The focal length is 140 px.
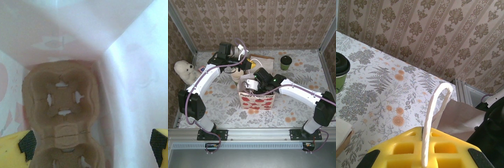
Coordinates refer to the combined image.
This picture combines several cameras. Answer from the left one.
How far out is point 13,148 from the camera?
7.1cm

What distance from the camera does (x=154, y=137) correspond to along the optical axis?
0.088m

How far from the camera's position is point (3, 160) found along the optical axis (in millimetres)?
63

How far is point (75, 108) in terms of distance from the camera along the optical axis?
239mm

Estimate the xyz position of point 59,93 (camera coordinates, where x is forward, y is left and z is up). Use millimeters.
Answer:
(239, 42, -16)

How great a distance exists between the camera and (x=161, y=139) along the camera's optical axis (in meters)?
0.079

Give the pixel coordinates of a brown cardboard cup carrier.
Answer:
[61, 101]

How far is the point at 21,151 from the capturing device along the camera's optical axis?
0.079 m

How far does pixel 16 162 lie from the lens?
0.241ft

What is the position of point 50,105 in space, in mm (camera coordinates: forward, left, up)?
(235, 56, -36)

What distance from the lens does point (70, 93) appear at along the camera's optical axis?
24.1 centimetres
